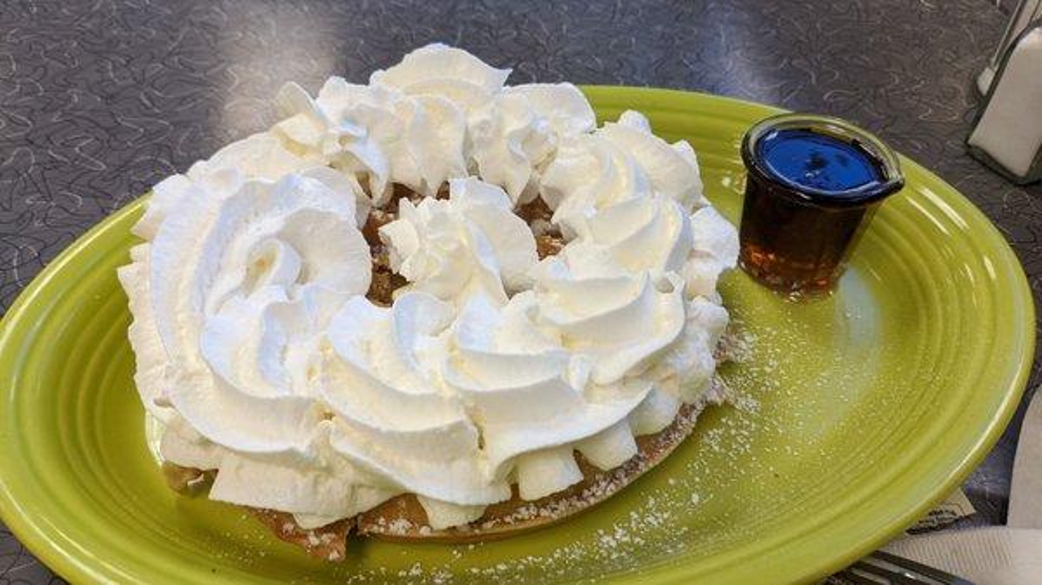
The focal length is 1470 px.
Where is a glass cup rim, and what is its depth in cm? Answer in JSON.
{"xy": [836, 132], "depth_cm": 44.4}
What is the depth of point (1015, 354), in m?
0.390
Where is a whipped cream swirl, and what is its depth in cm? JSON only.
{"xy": [459, 311], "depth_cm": 38.2}
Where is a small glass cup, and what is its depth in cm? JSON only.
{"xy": [810, 198], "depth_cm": 41.9}
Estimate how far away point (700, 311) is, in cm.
38.7
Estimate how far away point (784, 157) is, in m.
0.440
